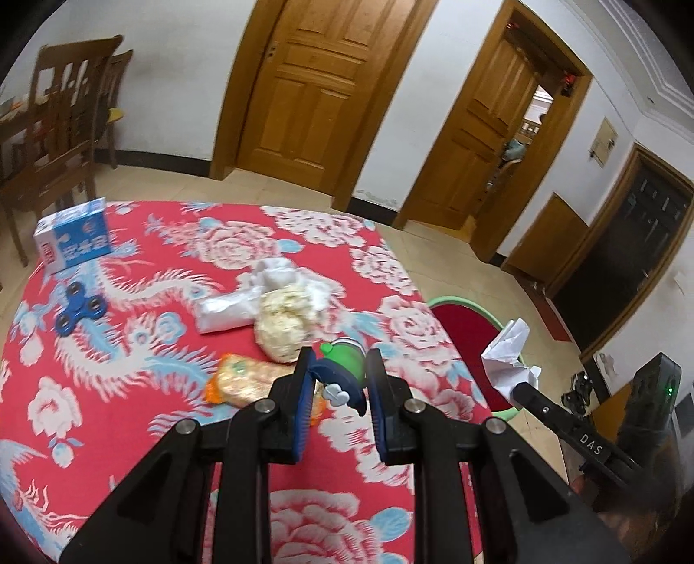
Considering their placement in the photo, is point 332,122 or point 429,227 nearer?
point 332,122

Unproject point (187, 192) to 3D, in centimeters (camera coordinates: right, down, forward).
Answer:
(-96.4, -58.2, 136.1)

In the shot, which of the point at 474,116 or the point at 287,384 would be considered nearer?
the point at 287,384

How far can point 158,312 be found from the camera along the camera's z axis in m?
0.223

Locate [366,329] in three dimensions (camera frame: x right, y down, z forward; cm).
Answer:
(2.6, 4.9, 30.9)

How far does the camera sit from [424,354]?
12.14 inches

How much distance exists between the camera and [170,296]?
0.242 meters

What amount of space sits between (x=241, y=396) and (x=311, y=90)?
1858 millimetres

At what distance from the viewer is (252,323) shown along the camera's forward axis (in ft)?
0.821

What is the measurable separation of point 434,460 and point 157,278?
310mm

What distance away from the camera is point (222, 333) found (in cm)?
23.8

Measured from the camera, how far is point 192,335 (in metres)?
0.224

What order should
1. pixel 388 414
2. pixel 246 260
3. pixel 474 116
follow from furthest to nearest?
pixel 474 116
pixel 246 260
pixel 388 414

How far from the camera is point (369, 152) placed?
59.40 inches

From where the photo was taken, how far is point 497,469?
1.80 inches

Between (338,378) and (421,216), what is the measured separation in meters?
2.245

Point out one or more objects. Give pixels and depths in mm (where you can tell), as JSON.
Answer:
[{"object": "pale crumpled bag", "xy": [284, 326], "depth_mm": 219}, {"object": "blue fidget spinner", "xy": [80, 308]}, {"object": "blue-and-white carton", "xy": [74, 237]}, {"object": "orange snack packet", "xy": [243, 382], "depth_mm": 192}]

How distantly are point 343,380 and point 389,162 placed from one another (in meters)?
1.697
